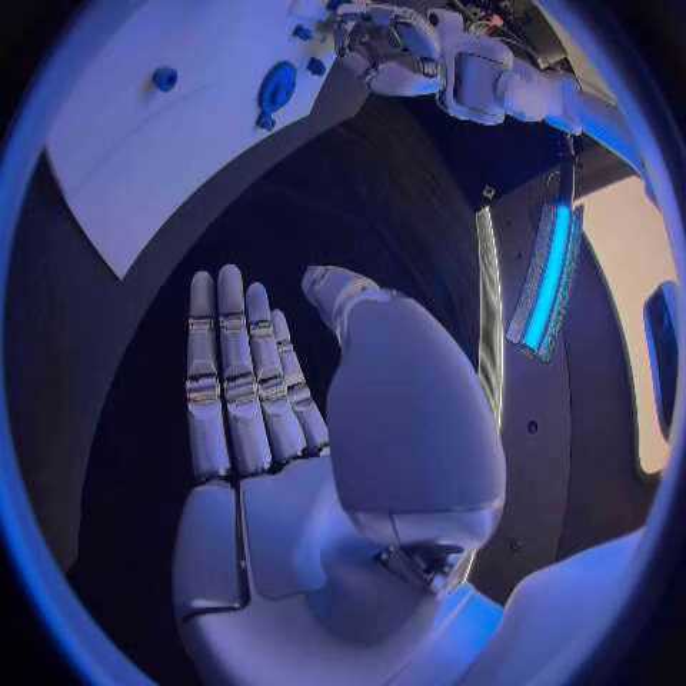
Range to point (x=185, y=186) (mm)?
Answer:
154 mm.
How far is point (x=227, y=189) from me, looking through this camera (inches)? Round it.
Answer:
10 in.
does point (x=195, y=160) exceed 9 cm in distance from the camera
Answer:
Yes.
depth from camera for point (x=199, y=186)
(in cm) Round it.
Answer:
18 cm.
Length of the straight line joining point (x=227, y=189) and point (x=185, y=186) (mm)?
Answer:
118 mm.
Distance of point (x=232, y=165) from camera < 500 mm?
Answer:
Yes.
